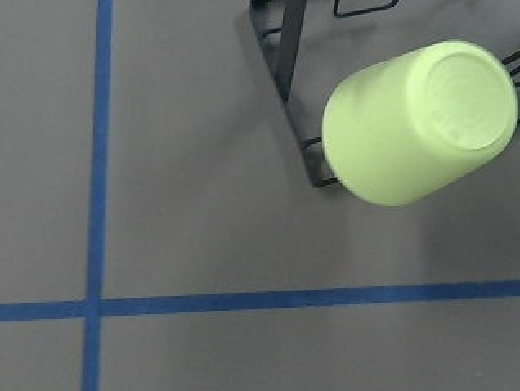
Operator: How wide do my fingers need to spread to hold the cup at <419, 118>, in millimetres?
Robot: roughly 62 millimetres
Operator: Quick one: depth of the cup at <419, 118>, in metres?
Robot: roughly 0.327 metres
